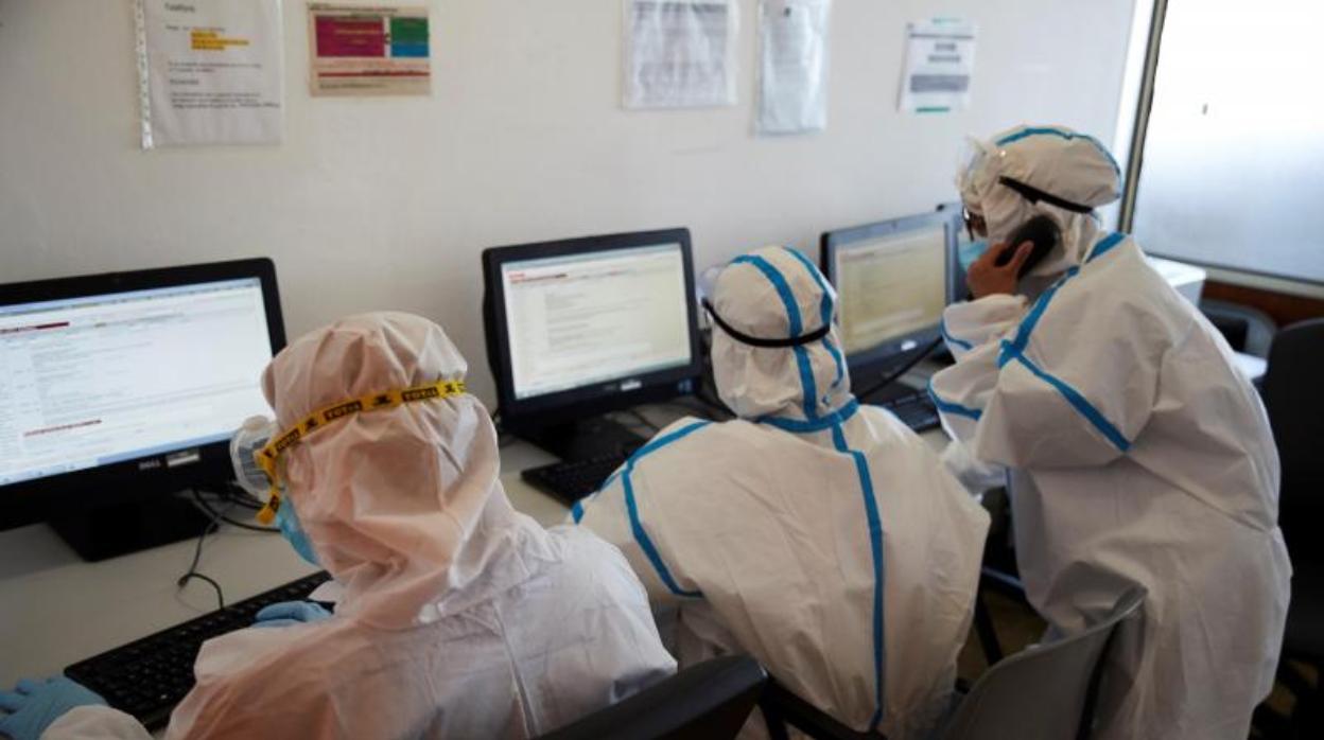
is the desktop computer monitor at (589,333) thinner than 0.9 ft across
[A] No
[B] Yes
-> A
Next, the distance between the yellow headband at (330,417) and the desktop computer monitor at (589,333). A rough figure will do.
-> 4 ft
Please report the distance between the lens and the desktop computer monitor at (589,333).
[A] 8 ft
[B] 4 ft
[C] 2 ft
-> A
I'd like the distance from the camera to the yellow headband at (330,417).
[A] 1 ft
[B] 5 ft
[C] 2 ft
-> B
